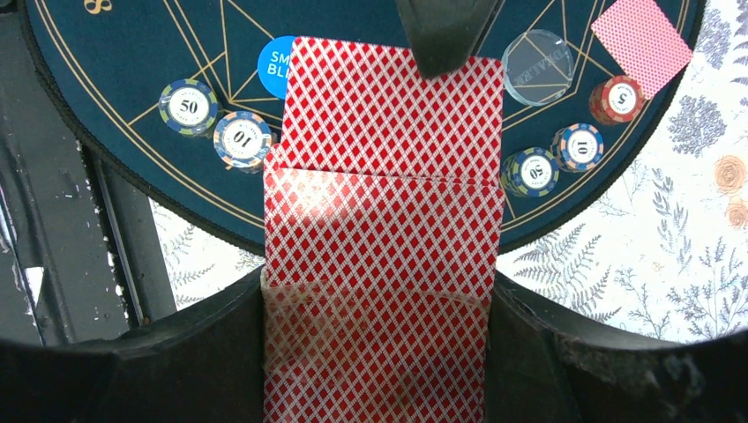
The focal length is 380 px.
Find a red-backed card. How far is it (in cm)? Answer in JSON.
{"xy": [380, 122], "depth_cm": 10.6}
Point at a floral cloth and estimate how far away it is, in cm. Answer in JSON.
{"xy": [639, 264], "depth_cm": 35.8}
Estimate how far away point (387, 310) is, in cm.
10.6
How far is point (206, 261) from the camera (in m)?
0.305
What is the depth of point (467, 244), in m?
0.106
